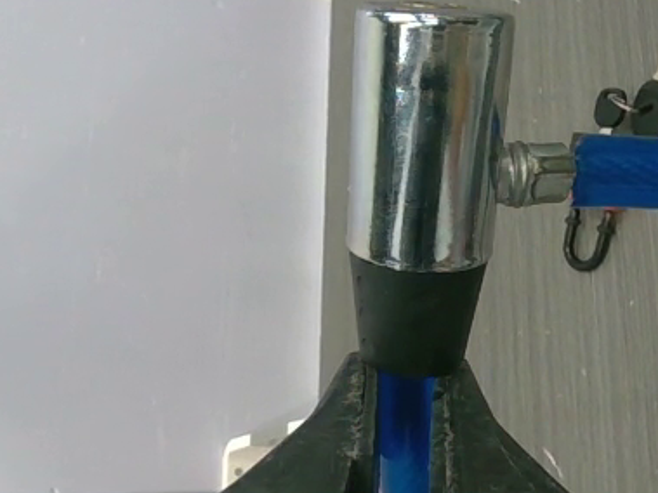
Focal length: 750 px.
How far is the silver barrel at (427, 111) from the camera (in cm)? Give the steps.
Real span ≈ 3.9 cm
Opposite edges: (416, 269), (435, 6)
Span in the image = √((435 - 416)² + (269 - 6)²) = 264 px
Distance from the camera = focal length · real span / span in the image = 750 · 3.9 / 264 = 11.1 cm
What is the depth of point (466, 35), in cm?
10.8
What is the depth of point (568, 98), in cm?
50.6
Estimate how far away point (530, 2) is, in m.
0.556
